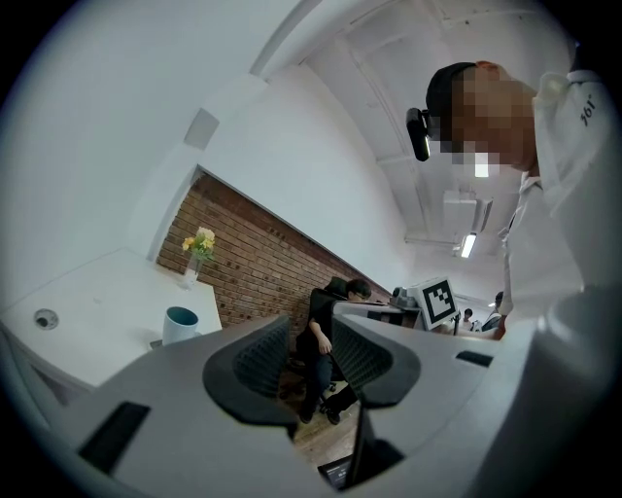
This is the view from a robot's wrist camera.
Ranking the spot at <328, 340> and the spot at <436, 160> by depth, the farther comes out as the spot at <436, 160>.
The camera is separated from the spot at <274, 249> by 1.30 m.
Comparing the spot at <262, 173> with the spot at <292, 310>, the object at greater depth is the spot at <292, 310>.
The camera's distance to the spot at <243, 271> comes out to 1.14 m.
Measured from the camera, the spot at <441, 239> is 2.95 m away.
